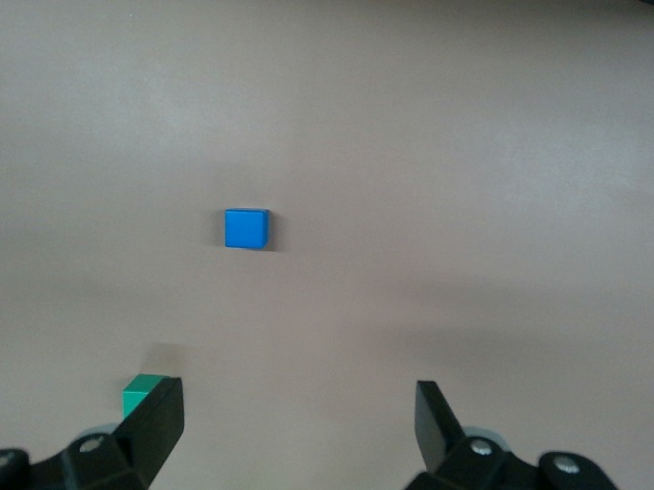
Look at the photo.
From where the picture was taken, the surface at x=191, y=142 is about 54.7 centimeters away.
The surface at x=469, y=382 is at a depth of 60.7 centimeters.
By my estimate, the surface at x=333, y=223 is 56.7 centimeters from the camera.
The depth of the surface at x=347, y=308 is 58.7 centimeters.
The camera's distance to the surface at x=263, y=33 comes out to 52.5 centimeters.
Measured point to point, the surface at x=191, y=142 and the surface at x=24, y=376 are 44.3 centimeters apart.
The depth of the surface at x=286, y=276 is 57.8 centimeters.
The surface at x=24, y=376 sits 59.9 centimeters from the camera.
